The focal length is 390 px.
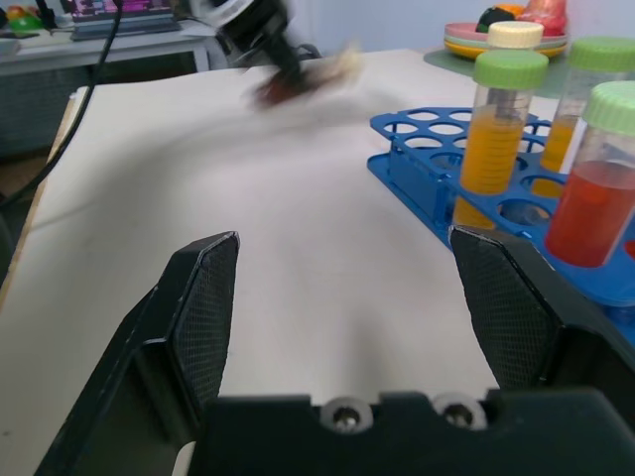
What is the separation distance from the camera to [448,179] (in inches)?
9.65

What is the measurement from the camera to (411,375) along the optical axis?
0.593 feet

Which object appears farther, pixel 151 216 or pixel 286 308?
pixel 151 216

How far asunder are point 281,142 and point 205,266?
1.136ft

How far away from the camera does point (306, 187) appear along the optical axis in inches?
13.02

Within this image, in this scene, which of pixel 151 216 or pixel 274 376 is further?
pixel 151 216

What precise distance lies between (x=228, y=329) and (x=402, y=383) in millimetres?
115

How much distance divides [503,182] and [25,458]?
0.883 ft

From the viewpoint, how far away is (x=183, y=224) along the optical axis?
0.961ft

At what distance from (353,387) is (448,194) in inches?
5.60

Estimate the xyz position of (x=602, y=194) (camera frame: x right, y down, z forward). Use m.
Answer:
(0.118, -0.017, 0.159)

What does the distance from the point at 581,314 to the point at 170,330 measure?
6.5 cm

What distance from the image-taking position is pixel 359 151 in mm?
381

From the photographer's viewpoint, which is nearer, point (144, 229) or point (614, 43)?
point (614, 43)

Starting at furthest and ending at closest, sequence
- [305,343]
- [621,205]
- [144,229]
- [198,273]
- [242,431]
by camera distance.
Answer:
[144,229]
[305,343]
[621,205]
[198,273]
[242,431]

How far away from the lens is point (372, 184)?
0.330 metres

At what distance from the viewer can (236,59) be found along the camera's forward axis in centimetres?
34.3

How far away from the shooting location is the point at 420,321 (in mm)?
207

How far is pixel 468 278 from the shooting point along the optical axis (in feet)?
0.304

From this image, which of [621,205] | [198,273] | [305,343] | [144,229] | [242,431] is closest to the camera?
[242,431]

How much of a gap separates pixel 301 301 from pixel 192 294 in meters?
0.156

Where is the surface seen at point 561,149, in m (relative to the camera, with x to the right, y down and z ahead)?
(0.155, -0.055, 0.243)

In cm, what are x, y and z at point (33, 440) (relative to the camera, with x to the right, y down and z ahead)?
(-11.9, 8.7, 16.6)
